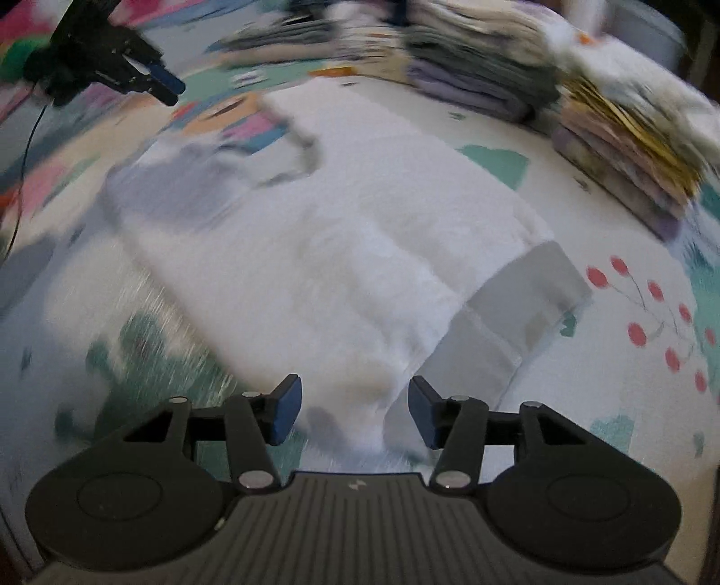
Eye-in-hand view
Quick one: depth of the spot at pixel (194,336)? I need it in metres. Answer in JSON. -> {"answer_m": 0.20}
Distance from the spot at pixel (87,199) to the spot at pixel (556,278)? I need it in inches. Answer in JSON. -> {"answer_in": 19}
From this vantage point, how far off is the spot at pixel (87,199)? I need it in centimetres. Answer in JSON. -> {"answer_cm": 29}
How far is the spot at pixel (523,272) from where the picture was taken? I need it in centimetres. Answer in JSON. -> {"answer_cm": 22}
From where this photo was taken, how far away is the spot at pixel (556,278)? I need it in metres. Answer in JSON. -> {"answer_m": 0.22}
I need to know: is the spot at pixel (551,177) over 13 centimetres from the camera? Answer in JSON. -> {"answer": true}
